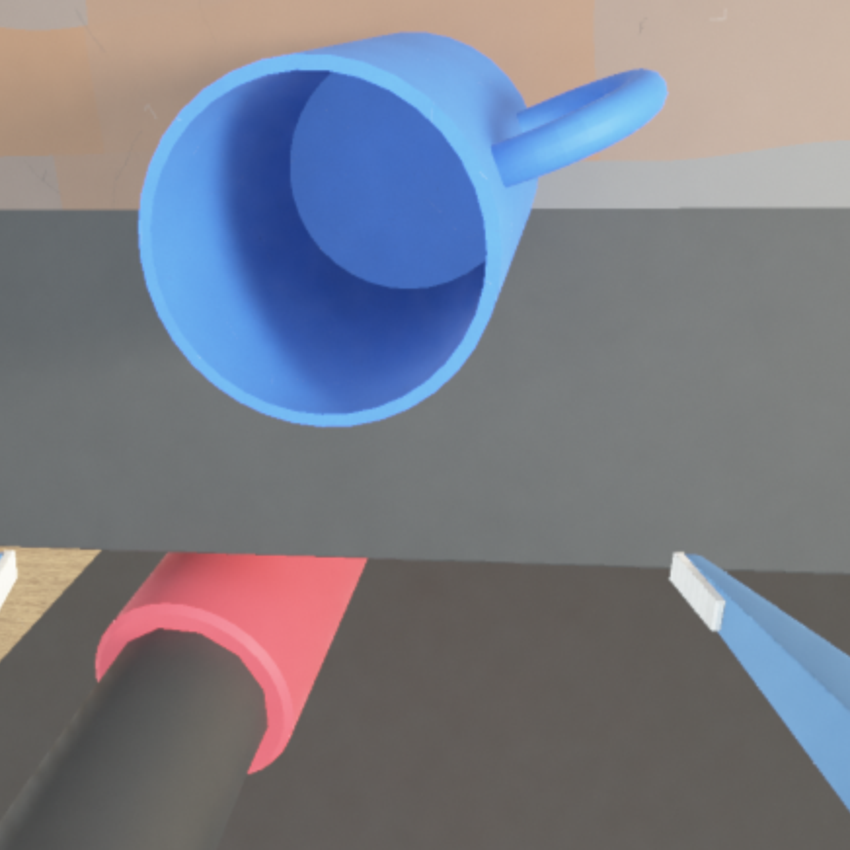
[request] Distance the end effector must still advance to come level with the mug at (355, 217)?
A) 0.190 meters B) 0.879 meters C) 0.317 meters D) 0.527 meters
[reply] A
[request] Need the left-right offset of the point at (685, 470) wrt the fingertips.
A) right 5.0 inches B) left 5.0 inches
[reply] A
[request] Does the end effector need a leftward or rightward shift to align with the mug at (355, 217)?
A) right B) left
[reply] A
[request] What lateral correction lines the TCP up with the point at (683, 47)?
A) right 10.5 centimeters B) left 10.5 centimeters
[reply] A
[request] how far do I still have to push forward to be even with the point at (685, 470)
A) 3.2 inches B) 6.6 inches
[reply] B
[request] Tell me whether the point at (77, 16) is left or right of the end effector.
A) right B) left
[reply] B
